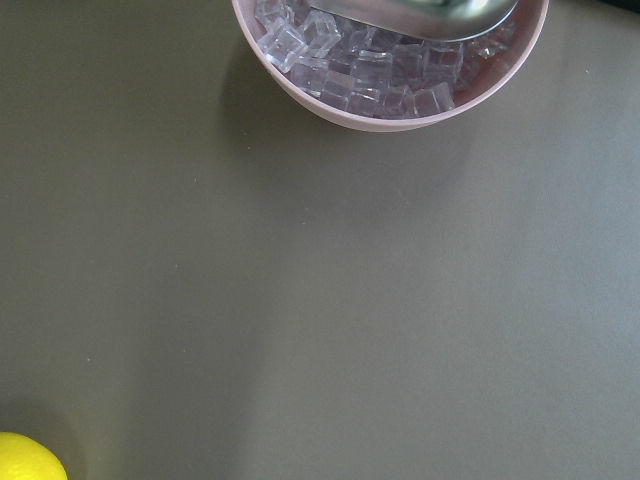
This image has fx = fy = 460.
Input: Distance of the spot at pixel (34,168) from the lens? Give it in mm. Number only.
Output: 359
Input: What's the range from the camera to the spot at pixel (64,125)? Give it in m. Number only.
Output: 0.362
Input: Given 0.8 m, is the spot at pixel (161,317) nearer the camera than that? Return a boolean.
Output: True
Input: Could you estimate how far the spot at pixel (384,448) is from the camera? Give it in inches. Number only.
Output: 13.8
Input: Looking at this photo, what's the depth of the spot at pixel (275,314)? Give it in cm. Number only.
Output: 35.7
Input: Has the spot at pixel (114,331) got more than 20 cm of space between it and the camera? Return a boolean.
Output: True
